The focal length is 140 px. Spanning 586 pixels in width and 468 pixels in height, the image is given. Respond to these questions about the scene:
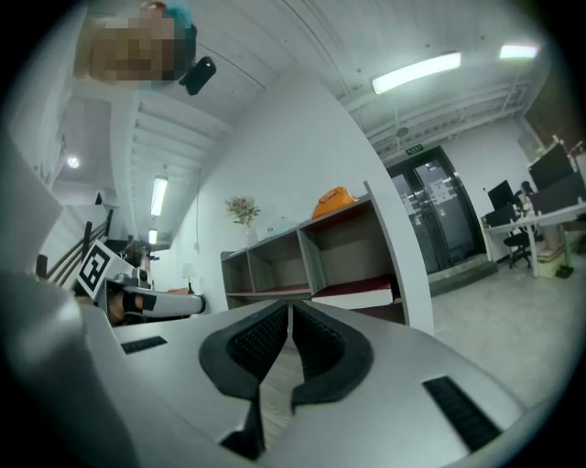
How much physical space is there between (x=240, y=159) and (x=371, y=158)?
3.444ft

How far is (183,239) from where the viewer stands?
2.050 m

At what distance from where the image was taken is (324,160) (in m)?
0.597

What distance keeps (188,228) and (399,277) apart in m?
2.576

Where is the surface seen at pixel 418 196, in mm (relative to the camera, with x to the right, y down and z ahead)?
(2844, -789, 2462)

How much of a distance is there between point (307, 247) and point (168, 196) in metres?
3.267

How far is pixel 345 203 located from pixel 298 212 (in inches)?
11.45

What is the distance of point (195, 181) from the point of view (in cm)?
200.3

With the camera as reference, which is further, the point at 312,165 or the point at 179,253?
the point at 179,253

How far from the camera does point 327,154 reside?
590 mm

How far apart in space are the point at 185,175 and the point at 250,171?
1.964 metres

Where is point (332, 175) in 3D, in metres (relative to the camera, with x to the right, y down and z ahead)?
(0.170, -0.243, 0.566)

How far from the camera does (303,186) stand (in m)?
0.655

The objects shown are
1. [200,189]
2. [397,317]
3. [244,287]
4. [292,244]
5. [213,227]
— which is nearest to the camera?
[397,317]

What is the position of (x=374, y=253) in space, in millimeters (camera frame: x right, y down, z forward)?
(281, 77, 436)

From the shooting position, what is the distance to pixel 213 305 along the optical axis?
3.839 feet

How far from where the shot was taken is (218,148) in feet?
5.024

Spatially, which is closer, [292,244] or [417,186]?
[292,244]

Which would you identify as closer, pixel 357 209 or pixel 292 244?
pixel 357 209

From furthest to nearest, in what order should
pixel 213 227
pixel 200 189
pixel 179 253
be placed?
pixel 179 253 > pixel 200 189 > pixel 213 227

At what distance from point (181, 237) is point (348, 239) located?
282.8 cm

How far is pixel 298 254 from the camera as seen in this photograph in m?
0.634

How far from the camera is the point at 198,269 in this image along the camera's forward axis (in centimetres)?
148.7
